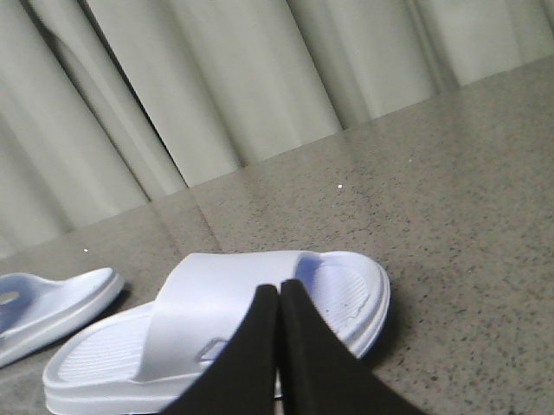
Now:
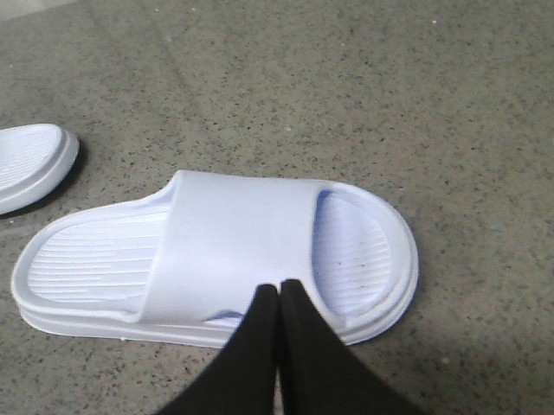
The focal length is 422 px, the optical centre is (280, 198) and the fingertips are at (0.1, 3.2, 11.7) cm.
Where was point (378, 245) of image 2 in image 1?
[358, 286]
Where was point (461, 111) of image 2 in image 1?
[435, 204]
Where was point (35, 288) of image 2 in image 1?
[64, 375]
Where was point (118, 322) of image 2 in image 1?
[124, 387]
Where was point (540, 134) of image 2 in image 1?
[502, 204]
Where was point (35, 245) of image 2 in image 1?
[71, 345]
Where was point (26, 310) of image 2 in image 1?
[49, 392]
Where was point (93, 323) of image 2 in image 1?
[103, 394]
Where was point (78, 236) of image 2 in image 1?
[106, 336]
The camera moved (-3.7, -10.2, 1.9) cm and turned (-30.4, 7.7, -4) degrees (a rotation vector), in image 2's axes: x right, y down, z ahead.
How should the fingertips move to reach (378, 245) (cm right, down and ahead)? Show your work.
In image 1: (358, 286)
Lens distortion: small
With the camera's turn undone = (358, 286) rotated by (30.4, -7.7, 4) degrees = (302, 59)
Parallax in y = 59 - 245 = -186 px
Pixels from centre = 59 - 198 = -139 px
Depth = (focal length * move down - pixels from centre * move ahead) / parallax = (422 * (-10.2) - (-139) * 1.9) / (-186) = (-4304.4 - (-264.1)) / (-186) = -4040.3 / (-186) = 21.7 cm
Right of the camera = (x - centre x) * depth / focal length = (378 - 280) * 21.7 / 422 = 5.0 cm
Down from the camera = (y - centre y) * depth / focal length = (245 - 198) * 21.7 / 422 = 2.4 cm
Offset = (right, down, depth) - fingertips = (5.0, 2.4, 21.7) - (0.1, 3.2, 11.7) = (4.9, -0.8, 10.0) cm
Would closing now pinch that exact spot? no
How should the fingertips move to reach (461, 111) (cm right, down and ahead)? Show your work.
In image 1: (435, 204)
Lens distortion: small
With the camera's turn undone = (435, 204) rotated by (30.4, -7.7, 4) degrees = (396, -26)
Parallax in y = -26 - 111 = -137 px
Pixels from centre = -26 - 198 = -224 px
Depth = (focal length * move down - pixels from centre * move ahead) / parallax = (422 * (-10.2) - (-224) * 1.9) / (-137) = (-4304.4 - (-425.6)) / (-137) = -3878.8 / (-137) = 28.3 cm
Right of the camera = (x - centre x) * depth / focal length = (461 - 280) * 28.3 / 422 = 12.1 cm
Down from the camera = (y - centre y) * depth / focal length = (111 - 198) * 28.3 / 422 = -5.8 cm
Offset = (right, down, depth) - fingertips = (12.1, -5.8, 28.3) - (0.1, 3.2, 11.7) = (12.0, -9.0, 16.6) cm
Would closing now pinch that exact spot? no
